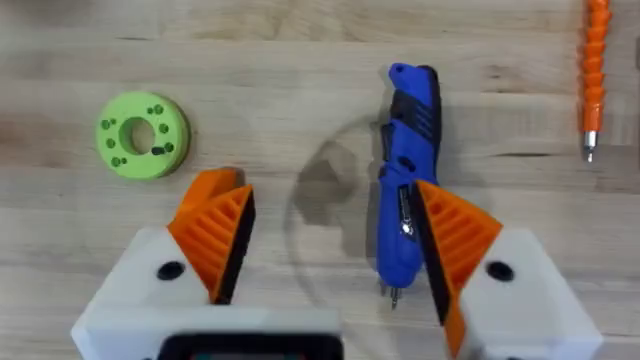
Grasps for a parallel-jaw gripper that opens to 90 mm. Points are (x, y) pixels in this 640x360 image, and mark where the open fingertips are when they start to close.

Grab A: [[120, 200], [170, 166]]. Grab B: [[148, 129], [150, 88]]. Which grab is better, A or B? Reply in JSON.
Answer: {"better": "B", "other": "finger_hits_object"}

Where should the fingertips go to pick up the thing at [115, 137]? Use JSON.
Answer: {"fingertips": [[147, 134], [150, 84]]}

